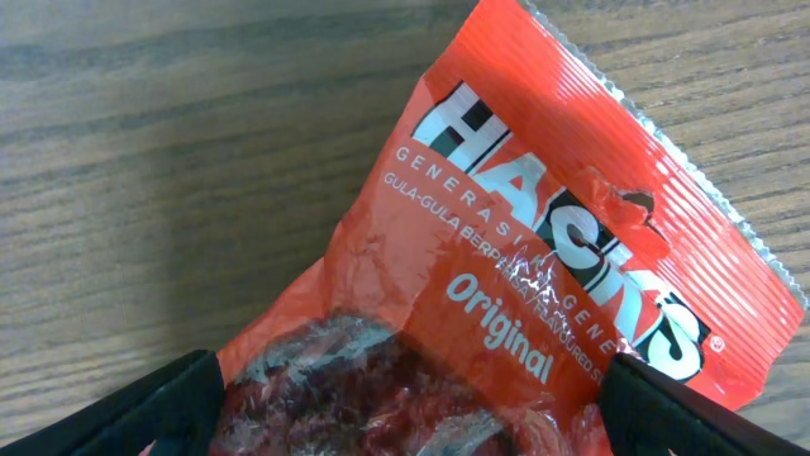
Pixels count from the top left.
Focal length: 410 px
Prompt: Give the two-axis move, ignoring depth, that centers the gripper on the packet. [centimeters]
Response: right: 2.9, then up: 2.9

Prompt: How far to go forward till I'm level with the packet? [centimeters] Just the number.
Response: 0.6

